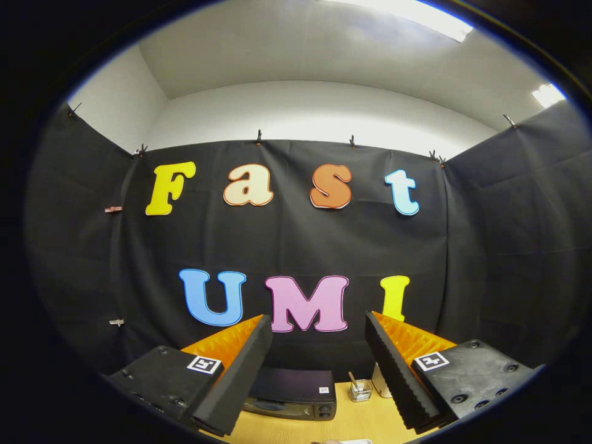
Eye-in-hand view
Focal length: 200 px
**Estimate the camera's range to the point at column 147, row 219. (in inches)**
34.5 in

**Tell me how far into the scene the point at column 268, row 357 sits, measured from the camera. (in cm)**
72.0 cm

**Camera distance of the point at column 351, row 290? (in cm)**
81.8 cm

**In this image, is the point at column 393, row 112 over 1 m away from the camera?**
yes

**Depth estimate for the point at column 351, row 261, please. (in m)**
0.860 m

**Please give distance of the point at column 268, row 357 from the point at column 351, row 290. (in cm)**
53.8 cm

